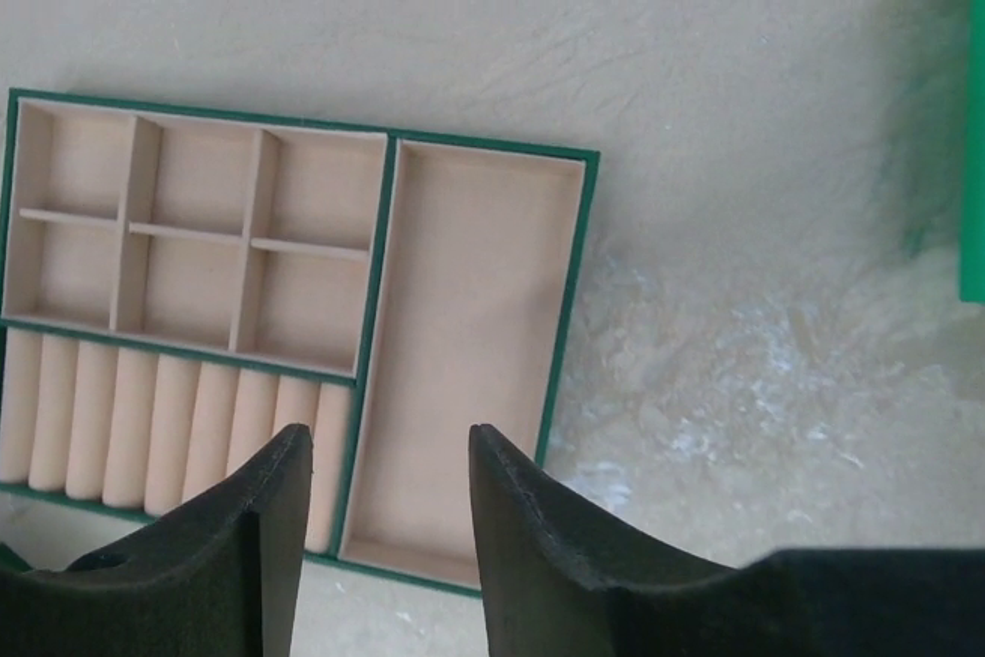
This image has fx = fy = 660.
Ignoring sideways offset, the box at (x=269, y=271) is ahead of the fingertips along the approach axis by 4.2 in.
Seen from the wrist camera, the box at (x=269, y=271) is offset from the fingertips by 1.8 in left.
